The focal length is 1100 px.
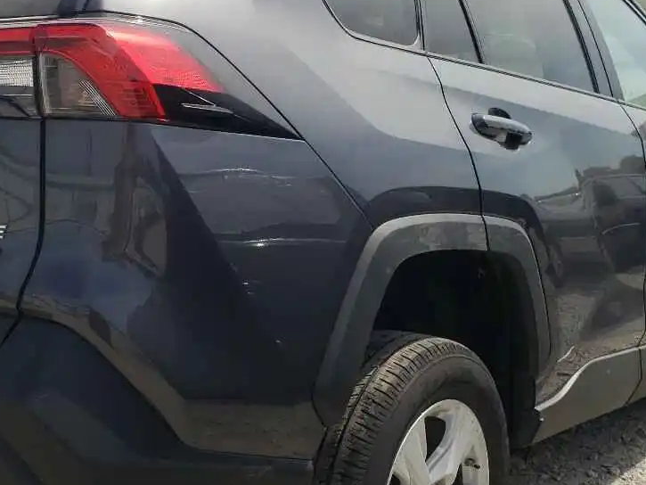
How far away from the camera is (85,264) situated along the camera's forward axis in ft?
6.01

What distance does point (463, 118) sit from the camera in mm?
2626

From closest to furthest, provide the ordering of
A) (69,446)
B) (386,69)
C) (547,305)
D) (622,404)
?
1. (69,446)
2. (386,69)
3. (547,305)
4. (622,404)

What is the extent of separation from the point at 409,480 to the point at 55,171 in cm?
106

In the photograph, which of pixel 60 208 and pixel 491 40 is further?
pixel 491 40

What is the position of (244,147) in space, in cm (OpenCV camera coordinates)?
(-14, -17, 198)

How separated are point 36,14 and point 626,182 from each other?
6.52 ft

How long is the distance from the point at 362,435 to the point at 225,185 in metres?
0.61

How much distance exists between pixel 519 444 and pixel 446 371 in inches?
23.8

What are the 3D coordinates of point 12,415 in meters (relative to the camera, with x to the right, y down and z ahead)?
(-0.52, 0.29, 1.80)

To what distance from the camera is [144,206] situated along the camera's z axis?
1.84m

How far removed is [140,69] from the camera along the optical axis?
1869 millimetres

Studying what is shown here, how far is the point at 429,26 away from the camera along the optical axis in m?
2.71

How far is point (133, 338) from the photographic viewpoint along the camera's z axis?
5.99ft

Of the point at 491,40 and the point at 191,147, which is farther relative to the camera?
the point at 491,40

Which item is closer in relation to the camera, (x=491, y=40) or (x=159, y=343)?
(x=159, y=343)

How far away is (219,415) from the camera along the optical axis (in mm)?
1944

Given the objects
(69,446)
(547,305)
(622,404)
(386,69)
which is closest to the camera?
(69,446)

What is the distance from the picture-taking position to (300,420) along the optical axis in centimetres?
207

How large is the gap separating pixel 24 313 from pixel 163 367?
0.26 metres

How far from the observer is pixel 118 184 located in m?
1.84

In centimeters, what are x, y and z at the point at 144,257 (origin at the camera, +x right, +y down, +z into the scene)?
(-30, 2, 184)

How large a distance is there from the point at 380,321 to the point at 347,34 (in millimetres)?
688
